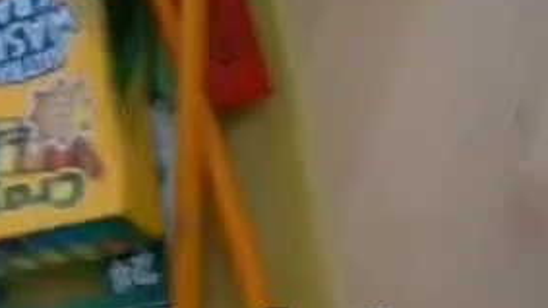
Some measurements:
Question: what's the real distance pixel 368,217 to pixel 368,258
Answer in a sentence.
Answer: The straight-line distance between pixel 368,217 and pixel 368,258 is 1.2 cm.

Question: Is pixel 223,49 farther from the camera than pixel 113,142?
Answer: yes

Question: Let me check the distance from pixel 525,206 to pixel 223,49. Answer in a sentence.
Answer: A string stretched from pixel 525,206 to pixel 223,49 would measure 10.0 cm.

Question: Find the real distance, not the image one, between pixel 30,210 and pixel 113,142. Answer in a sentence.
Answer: Taking depth into account, pixel 30,210 and pixel 113,142 are 2.6 cm apart.

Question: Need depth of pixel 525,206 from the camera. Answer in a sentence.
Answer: The camera is separated from pixel 525,206 by 18.4 cm.

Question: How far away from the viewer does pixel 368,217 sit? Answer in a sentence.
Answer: Seen from the camera, pixel 368,217 lies at a depth of 18.2 cm.

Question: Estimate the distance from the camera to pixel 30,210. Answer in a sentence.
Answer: The depth at pixel 30,210 is 15.2 cm.

